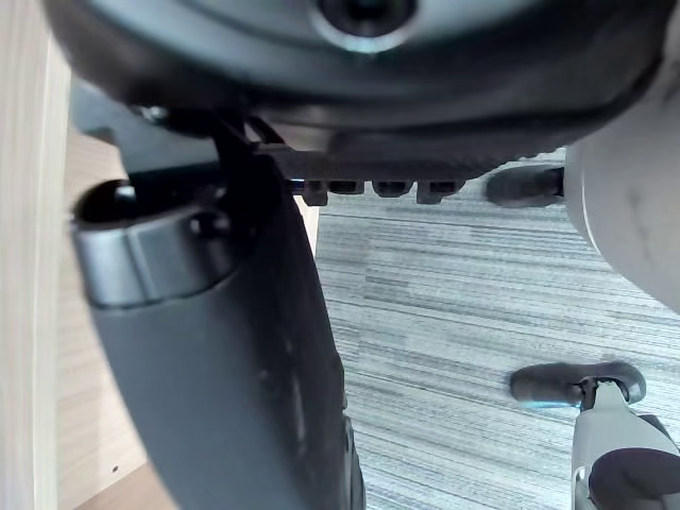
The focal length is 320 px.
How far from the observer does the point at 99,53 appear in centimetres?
4.1

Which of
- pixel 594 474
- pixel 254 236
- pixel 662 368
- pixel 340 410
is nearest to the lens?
pixel 254 236

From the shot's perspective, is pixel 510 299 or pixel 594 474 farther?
pixel 510 299

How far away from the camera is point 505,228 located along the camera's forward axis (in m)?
0.57

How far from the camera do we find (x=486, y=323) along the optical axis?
59.1 cm

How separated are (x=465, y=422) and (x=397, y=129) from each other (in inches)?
26.74

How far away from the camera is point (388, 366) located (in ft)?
2.17

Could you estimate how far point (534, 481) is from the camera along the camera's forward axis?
569mm

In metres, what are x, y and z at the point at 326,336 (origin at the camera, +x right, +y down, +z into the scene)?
(-0.005, 0.018, 0.076)

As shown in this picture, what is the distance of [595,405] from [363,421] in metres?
0.41

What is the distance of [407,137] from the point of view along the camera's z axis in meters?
0.06

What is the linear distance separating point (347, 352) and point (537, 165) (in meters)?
0.51

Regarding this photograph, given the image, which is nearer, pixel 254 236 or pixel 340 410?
pixel 254 236

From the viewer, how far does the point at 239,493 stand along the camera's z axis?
0.07 meters

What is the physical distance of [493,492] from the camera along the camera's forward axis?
595 mm

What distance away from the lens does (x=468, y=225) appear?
59.7 cm

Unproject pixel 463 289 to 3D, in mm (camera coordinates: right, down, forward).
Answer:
(221, 52, 604)

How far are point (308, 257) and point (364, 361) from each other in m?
0.65

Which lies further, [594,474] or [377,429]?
[377,429]

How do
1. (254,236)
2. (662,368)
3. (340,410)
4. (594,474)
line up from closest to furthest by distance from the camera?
(254,236) → (340,410) → (594,474) → (662,368)

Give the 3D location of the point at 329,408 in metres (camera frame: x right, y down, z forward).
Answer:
(-0.004, 0.034, 0.074)

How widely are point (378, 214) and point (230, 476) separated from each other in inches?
24.44

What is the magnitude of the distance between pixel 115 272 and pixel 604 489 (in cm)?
39.9
